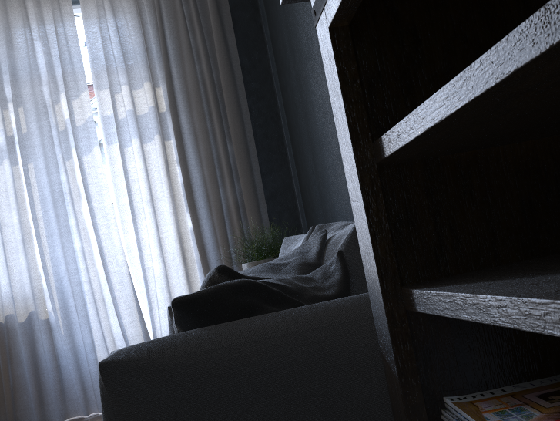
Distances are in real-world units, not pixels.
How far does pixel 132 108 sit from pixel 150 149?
30 centimetres

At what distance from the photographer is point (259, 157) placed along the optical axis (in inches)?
184

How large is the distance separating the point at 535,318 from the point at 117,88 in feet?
13.4

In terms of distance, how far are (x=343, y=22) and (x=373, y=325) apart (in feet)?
1.71

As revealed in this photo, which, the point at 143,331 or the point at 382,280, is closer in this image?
the point at 382,280

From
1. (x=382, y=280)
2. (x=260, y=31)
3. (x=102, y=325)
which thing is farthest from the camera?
(x=260, y=31)

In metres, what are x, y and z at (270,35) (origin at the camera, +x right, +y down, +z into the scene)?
(-0.06, -1.15, 4.53)

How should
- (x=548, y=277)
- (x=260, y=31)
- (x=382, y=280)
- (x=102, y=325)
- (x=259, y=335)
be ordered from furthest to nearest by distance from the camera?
(x=260, y=31) → (x=102, y=325) → (x=259, y=335) → (x=382, y=280) → (x=548, y=277)

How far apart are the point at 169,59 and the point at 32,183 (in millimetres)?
1149

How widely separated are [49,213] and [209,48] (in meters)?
1.46

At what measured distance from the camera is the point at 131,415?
1.12 m

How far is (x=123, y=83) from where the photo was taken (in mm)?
4451

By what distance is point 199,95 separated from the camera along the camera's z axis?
14.6 ft

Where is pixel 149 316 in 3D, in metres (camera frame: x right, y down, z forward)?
(-0.82, 0.66, 4.33)

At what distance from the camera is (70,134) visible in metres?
4.39

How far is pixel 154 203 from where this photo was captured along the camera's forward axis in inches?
171

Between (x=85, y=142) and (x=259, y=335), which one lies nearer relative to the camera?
(x=259, y=335)

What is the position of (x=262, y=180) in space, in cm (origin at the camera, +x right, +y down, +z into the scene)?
(-12, -20, 465)

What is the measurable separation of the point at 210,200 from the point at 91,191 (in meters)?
0.73

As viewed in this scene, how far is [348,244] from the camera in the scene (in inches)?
61.7

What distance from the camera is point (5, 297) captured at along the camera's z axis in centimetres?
426

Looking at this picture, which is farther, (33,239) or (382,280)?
(33,239)

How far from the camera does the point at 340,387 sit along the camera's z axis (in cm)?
115
